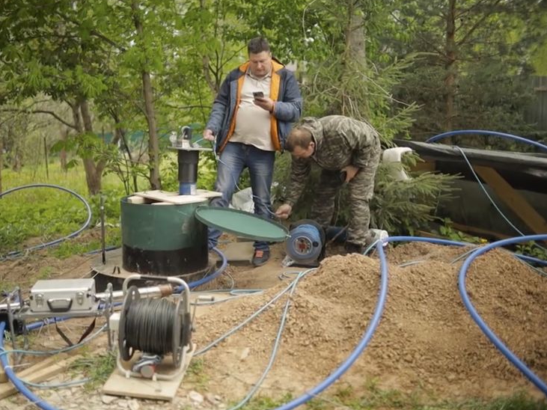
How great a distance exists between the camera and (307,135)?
4.63 metres

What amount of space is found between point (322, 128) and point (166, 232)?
153 centimetres

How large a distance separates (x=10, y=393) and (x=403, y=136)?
5.87 m

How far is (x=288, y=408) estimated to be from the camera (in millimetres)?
2613

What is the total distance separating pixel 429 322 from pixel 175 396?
59.1 inches

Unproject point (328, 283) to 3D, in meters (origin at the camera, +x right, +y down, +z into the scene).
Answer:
(0.34, 0.49, 3.73)

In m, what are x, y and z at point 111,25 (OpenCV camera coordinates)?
(-1.51, -1.67, 5.47)

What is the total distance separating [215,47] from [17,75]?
1.92 m

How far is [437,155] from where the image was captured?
6.06 metres

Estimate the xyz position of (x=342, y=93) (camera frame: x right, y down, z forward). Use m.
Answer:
(0.65, -1.06, 5.71)

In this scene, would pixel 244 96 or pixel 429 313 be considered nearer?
pixel 429 313

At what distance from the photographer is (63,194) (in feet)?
30.5

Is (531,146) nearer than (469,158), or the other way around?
(469,158)

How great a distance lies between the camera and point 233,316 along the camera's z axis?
3521mm

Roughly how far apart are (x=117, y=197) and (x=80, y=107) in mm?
1346

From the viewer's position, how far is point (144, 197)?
435 centimetres

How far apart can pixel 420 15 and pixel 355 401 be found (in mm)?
6251

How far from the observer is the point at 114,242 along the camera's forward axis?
6.00m

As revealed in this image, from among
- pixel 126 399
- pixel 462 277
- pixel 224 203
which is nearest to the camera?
pixel 126 399

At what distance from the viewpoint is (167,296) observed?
11.2ft

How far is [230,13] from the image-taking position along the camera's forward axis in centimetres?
670

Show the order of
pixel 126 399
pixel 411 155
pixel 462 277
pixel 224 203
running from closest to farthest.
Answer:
pixel 126 399, pixel 462 277, pixel 224 203, pixel 411 155

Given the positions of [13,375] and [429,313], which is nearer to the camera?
[13,375]
